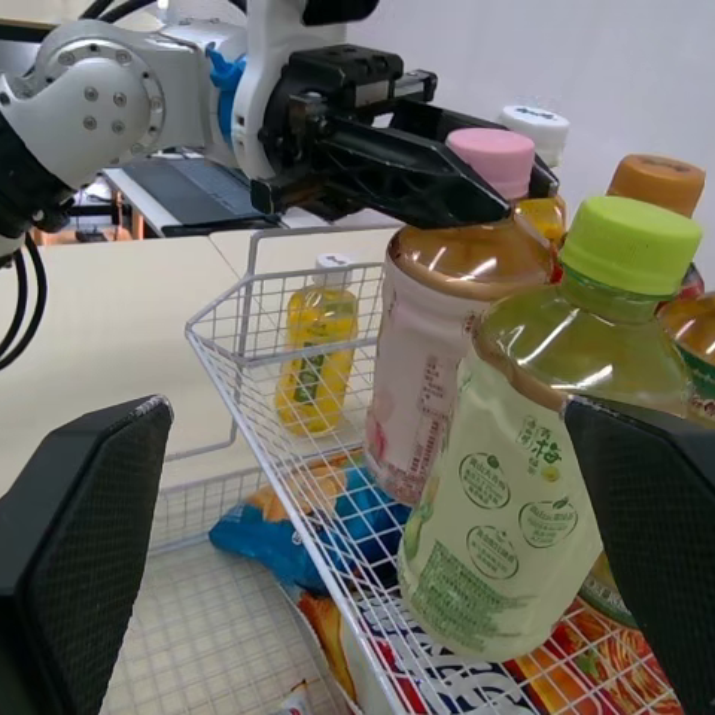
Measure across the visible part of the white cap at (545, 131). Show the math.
Physical size ≈ 2.8 cm
Endpoints: (515, 105), (563, 148)
Size in the image = √((563 − 515)² + (148 − 105)²) = 64 px
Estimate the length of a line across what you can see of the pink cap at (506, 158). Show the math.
Physical size ≈ 2.7 cm
Endpoints: (472, 128), (529, 179)
Size in the image = √((529 − 472)² + (179 − 128)²) = 76 px
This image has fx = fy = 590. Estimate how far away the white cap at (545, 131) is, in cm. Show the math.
Depth = focal length × physical size ÷ size in the image = 590 × 2.8 ÷ 64 = 25.8 cm
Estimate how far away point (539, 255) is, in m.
0.20
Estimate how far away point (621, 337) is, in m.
0.15
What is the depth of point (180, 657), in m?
0.33
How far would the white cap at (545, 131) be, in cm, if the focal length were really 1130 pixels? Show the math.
Depth = focal length × physical size ÷ size in the image = 1130 × 2.8 ÷ 64 = 49.4 cm
